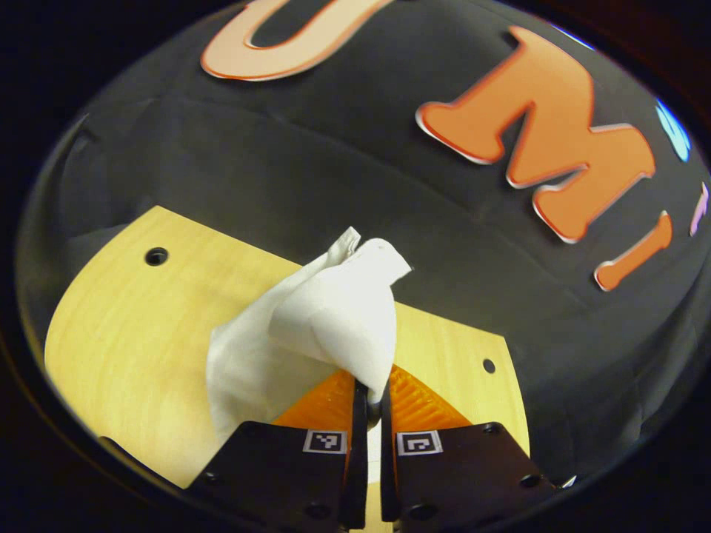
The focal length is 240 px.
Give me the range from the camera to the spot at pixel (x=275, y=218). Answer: roughly 413 mm
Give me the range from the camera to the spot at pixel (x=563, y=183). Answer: roughly 230 mm
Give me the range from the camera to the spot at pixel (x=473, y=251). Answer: roughly 368 mm
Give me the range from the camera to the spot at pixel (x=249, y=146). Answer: roughly 310 mm
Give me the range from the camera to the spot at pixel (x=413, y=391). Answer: roughly 102 mm
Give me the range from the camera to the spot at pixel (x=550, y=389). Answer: roughly 460 mm
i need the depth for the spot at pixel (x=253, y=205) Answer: roughly 400 mm
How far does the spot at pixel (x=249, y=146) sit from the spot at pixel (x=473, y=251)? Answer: roughly 423 mm
